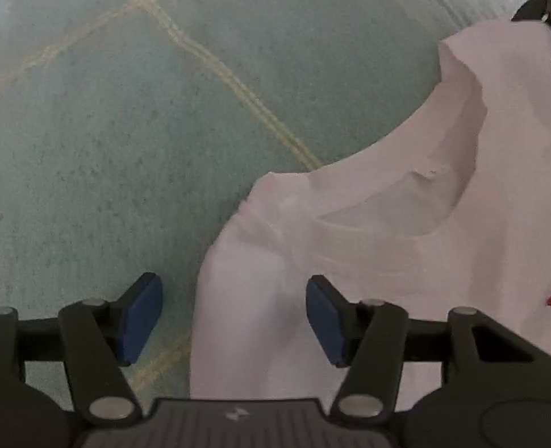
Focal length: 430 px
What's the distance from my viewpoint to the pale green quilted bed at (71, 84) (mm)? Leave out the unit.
198
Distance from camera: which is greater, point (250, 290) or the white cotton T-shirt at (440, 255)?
white cotton T-shirt at (440, 255)
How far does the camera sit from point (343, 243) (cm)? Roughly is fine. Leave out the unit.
19
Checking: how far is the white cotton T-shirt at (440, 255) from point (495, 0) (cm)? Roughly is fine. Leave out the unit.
38
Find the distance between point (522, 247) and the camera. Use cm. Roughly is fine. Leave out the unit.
22
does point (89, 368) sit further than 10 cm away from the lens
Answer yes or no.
No
